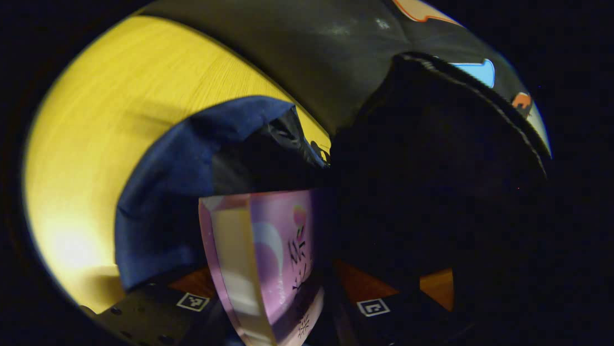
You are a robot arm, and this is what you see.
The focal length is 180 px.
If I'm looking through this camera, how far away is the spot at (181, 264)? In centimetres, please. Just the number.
7
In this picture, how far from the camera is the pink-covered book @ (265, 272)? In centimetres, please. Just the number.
5
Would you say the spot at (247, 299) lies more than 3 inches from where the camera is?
no
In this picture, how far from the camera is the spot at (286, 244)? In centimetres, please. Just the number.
6
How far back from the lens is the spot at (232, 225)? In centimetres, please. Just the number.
5
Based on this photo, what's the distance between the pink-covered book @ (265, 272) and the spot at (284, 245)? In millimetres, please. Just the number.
14
